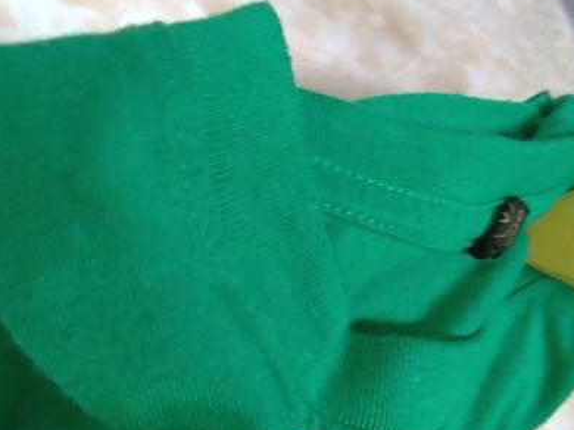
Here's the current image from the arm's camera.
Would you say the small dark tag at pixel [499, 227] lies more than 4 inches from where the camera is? Yes.
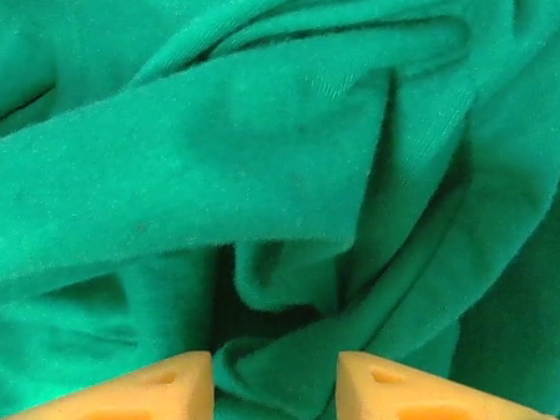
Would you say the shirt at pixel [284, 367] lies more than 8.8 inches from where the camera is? No.
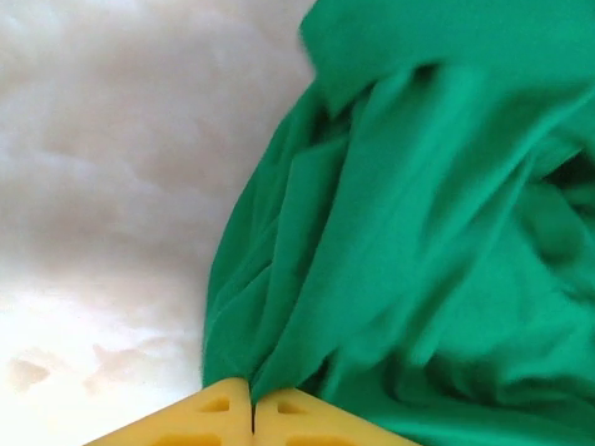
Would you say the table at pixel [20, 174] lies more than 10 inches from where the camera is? No.
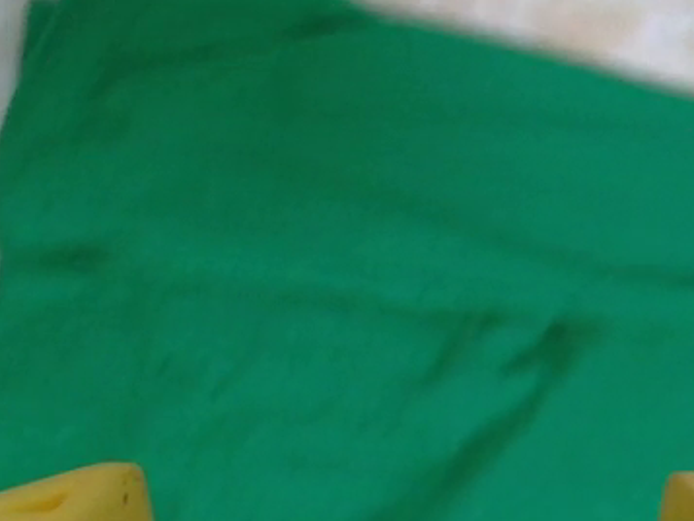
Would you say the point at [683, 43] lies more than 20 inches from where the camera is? No.
